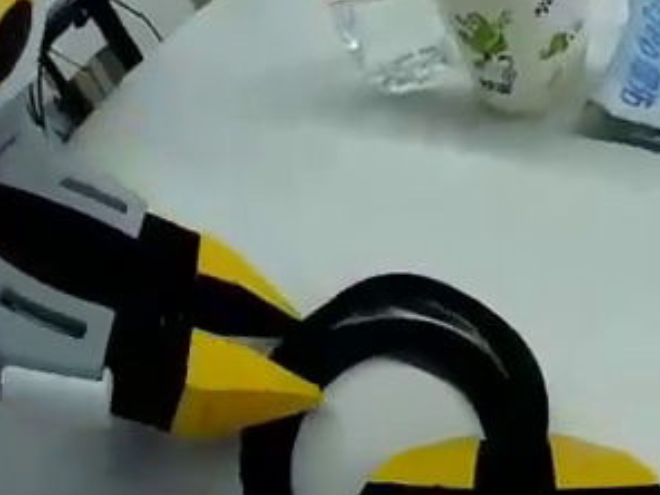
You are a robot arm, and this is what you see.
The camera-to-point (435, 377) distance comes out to 5.6 inches.
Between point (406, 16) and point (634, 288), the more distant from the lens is point (406, 16).
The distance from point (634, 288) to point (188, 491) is 7.0 inches.
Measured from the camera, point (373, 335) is 6.1 inches away.
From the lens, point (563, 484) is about 2.8 inches away.
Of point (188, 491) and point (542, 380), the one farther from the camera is point (188, 491).
